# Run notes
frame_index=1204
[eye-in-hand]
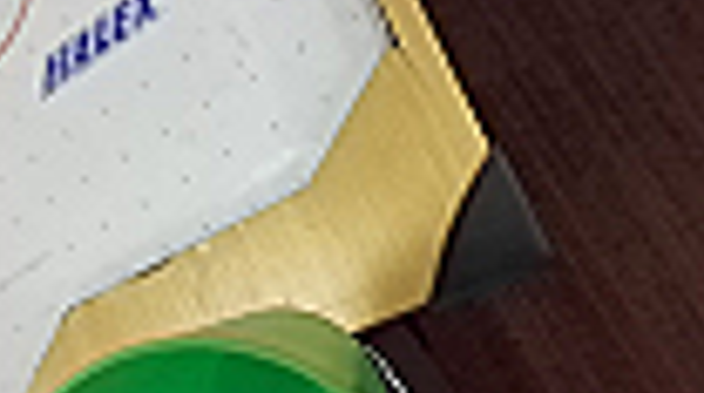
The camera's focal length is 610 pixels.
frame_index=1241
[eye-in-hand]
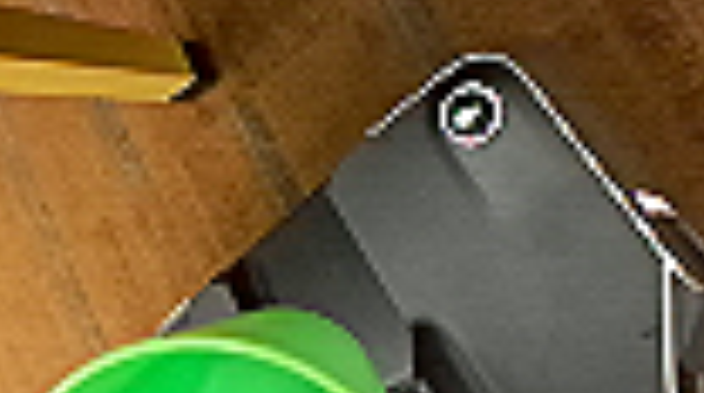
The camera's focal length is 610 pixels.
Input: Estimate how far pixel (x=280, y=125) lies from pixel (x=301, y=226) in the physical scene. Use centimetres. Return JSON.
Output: {"estimate_cm": 31.2}
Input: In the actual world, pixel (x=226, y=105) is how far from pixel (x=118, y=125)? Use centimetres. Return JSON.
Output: {"estimate_cm": 28.2}
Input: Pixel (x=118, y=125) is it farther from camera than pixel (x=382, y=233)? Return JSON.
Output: {"estimate": true}
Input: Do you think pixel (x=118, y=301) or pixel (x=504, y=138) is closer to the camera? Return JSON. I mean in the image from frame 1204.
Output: {"estimate": "pixel (x=118, y=301)"}
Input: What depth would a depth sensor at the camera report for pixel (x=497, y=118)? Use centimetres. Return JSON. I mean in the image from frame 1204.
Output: {"estimate_cm": 94.6}
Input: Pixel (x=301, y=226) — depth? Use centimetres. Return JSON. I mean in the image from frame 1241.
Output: {"estimate_cm": 71.5}
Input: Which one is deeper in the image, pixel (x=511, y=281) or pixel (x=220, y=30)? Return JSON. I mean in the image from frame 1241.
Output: {"estimate": "pixel (x=220, y=30)"}
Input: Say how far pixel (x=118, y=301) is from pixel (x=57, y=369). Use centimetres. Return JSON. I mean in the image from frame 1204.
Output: {"estimate_cm": 5.2}
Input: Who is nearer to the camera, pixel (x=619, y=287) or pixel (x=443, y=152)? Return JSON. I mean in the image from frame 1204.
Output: {"estimate": "pixel (x=443, y=152)"}
